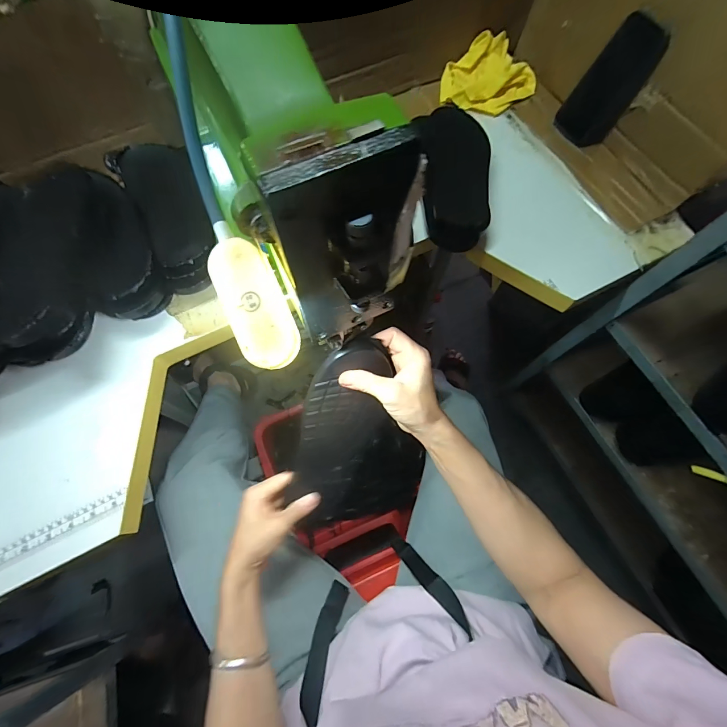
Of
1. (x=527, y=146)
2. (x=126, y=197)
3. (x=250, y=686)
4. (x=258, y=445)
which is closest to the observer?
(x=250, y=686)

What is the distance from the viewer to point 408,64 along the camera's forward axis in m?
0.691

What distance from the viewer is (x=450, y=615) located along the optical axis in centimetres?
40.5

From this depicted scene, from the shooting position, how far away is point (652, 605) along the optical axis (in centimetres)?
85.3

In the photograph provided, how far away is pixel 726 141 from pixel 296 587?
0.877 meters

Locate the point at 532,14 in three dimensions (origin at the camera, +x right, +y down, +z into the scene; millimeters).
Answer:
(315, -652, 647)

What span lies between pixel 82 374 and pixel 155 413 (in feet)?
0.375

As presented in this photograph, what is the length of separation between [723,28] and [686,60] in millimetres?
44

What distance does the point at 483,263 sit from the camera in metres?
0.569

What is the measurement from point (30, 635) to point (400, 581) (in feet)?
3.381

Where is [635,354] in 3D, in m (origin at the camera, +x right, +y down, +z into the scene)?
(0.483, -0.016, 0.614)

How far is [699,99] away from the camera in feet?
1.649

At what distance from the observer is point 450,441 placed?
364 millimetres

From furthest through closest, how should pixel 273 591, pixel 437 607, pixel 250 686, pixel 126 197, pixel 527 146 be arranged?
pixel 527 146
pixel 126 197
pixel 273 591
pixel 437 607
pixel 250 686

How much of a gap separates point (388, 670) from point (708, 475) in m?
0.593

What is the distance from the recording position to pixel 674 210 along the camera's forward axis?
1.864 feet

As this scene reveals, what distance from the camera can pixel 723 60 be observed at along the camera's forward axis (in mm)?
469

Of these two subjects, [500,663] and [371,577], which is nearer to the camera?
[500,663]

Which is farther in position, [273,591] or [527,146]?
[527,146]

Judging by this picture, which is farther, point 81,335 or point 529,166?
point 529,166

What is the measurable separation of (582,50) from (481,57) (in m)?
0.172

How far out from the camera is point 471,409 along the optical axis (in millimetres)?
661

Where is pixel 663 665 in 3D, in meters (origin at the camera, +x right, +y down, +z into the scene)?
(0.212, 0.213, 0.245)
